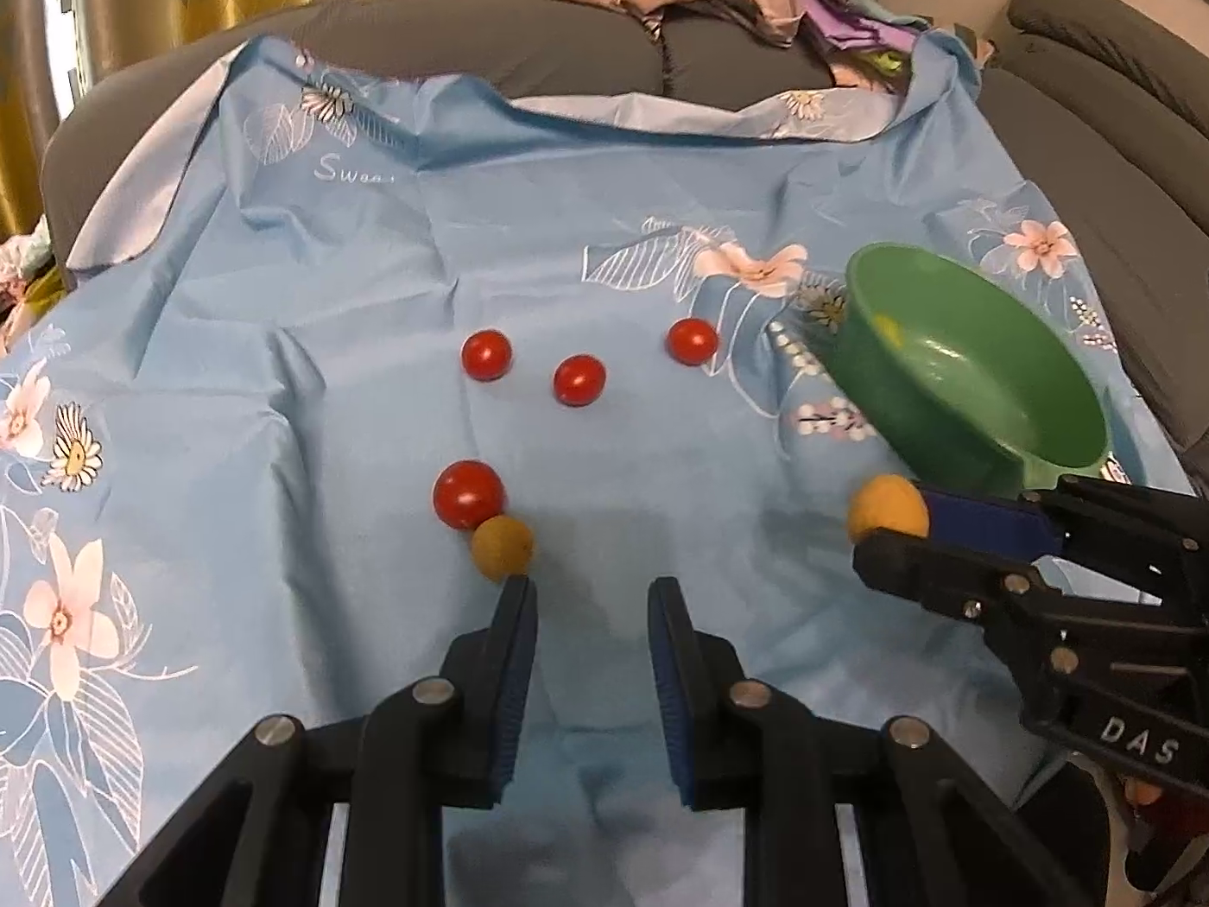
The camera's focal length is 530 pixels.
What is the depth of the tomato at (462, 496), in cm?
22.8
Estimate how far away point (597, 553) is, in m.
0.23
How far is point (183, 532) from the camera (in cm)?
19.7
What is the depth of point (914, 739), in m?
0.06
